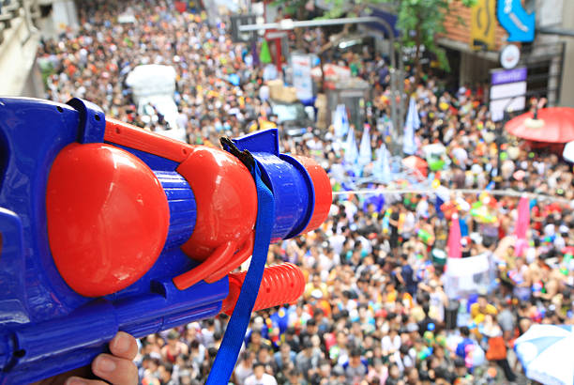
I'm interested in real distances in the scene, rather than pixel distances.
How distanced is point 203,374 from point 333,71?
50.2 feet

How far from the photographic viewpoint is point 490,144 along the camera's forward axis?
13.4 m

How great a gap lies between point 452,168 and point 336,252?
4208mm

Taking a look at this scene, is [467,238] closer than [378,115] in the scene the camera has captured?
Yes

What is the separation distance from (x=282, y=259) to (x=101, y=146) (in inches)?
274

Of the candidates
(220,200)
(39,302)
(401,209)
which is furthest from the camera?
(401,209)

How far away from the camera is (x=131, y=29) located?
26.1 m

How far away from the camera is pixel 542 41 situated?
647 inches

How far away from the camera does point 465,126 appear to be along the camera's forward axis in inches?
568

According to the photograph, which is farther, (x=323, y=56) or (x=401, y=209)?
(x=323, y=56)

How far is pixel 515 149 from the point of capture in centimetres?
1260

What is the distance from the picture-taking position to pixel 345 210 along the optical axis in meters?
9.43

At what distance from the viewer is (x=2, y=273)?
122cm

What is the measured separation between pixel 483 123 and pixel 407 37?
4.02 m

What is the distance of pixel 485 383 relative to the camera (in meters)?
6.22

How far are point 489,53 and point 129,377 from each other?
17.7 metres

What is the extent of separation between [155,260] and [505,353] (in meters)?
6.08

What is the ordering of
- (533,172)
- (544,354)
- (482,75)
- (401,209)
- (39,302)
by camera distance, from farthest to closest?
(482,75), (533,172), (401,209), (544,354), (39,302)

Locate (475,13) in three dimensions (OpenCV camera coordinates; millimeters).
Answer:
(5566, -5289, 17344)

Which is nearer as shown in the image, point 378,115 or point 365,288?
point 365,288

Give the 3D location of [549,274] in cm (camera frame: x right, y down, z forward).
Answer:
(335, 105, 749)

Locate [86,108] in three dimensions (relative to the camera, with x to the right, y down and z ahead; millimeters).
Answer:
(-483, -203, 1414)

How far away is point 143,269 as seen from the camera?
1.43 m
